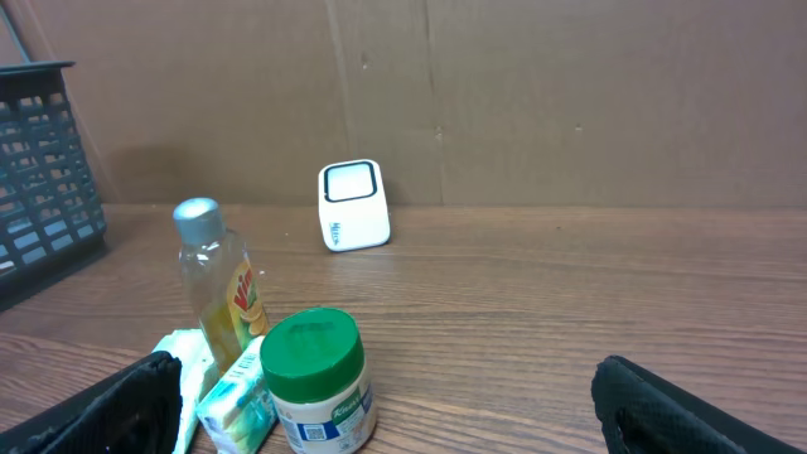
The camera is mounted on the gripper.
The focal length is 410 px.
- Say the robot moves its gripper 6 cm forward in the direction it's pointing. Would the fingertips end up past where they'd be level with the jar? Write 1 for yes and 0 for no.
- 0
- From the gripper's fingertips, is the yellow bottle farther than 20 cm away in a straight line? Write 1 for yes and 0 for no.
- 1
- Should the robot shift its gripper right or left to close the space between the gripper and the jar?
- left
